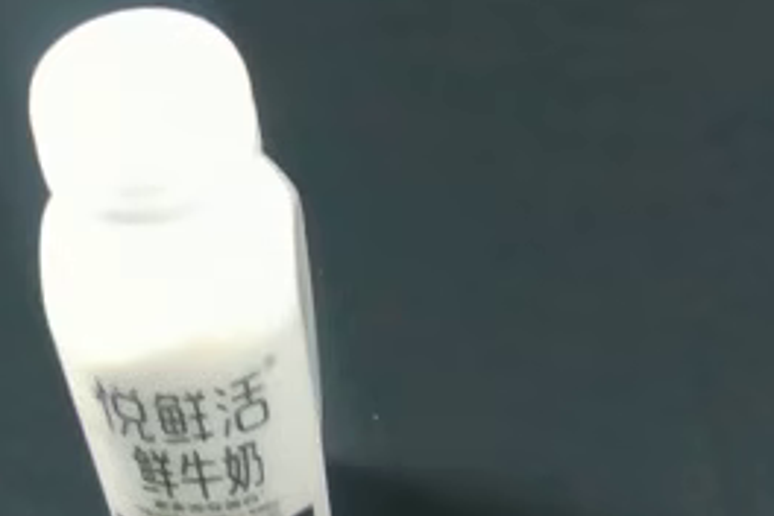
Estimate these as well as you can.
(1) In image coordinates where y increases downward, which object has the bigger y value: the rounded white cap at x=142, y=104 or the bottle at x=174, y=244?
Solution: the bottle
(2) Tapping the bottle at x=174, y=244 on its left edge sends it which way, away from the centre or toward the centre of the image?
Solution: toward the centre
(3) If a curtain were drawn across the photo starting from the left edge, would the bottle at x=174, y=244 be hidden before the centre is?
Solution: yes
